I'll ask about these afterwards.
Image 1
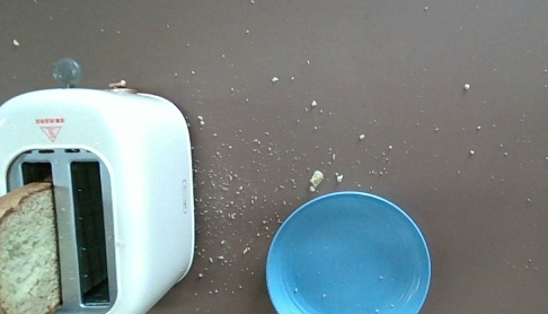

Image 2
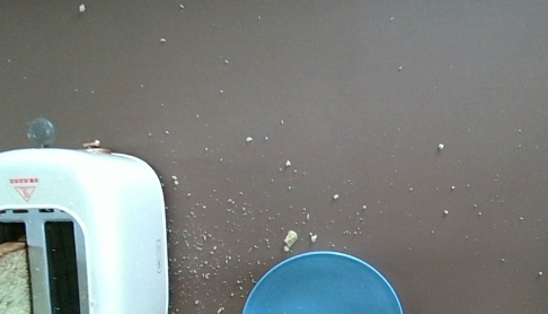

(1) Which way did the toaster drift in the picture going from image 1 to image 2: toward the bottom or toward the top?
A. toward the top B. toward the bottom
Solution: B
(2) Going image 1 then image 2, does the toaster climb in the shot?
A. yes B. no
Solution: B
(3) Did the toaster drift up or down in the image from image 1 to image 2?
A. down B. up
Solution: A
